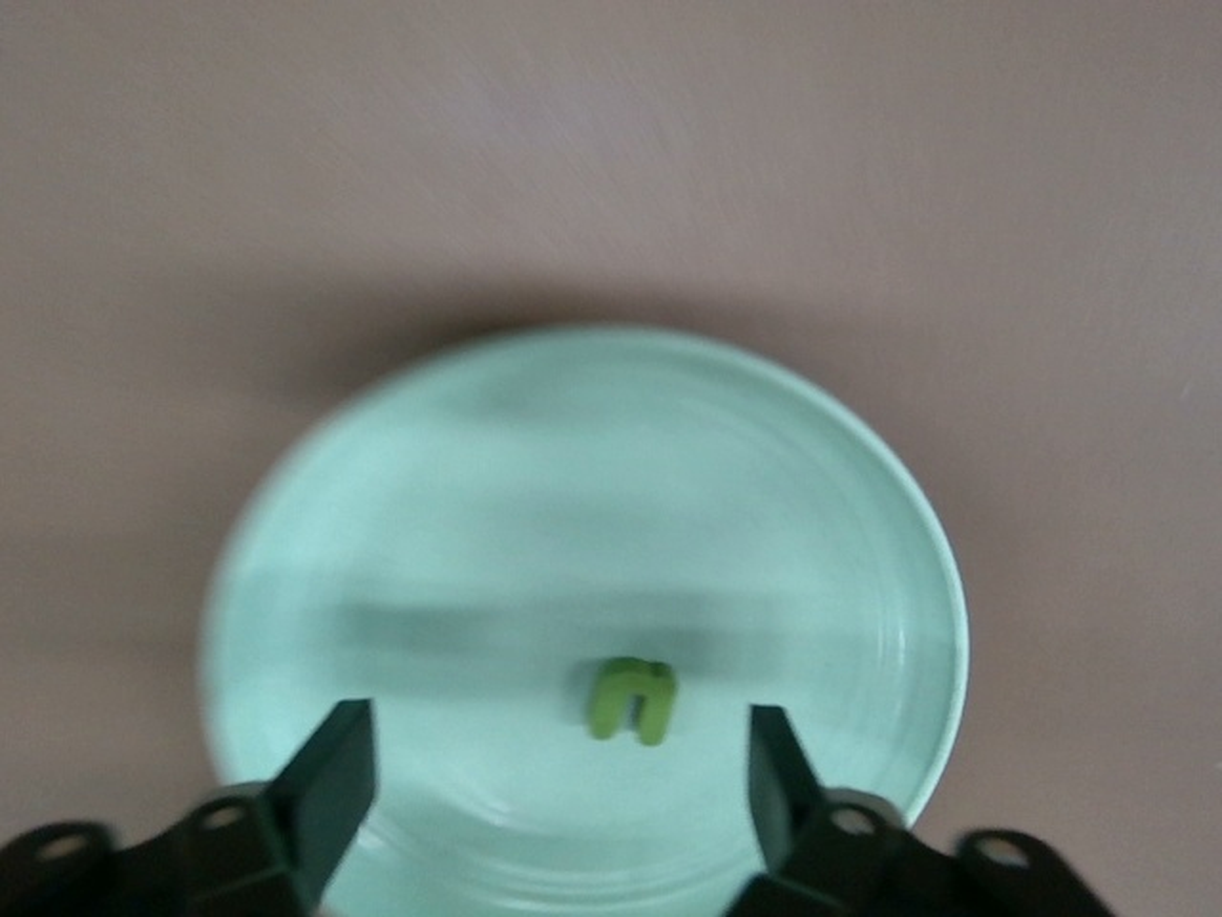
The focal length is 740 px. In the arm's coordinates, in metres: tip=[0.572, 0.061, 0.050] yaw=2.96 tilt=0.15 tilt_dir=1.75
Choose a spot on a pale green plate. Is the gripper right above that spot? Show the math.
Pale green plate: pixel (573, 478)
Spot straight below the gripper: (567, 625)
Error right in the image ≈ 0.003 m
Error up in the image ≈ 0.044 m
Image right, in the arm's axes = (cos(yaw), sin(yaw)) = (cos(2.96), sin(2.96)) = (-0.984, 0.181)
Image up, in the arm's axes = (-sin(yaw), cos(yaw)) = (-0.181, -0.984)
Move = error right · image right + error up · image up = 0.003 · (-0.984, 0.181) + 0.044 · (-0.181, -0.984) = (-0.011, -0.043) m
New position = tip + move = (0.572, 0.061) + (-0.011, -0.043) = (0.561, 0.018) m
Length of the move = √((-0.011)² + (-0.043)²) = 0.044 m
Lined up (within 0.02 m)? 0.044 ≥ 0.02, so no
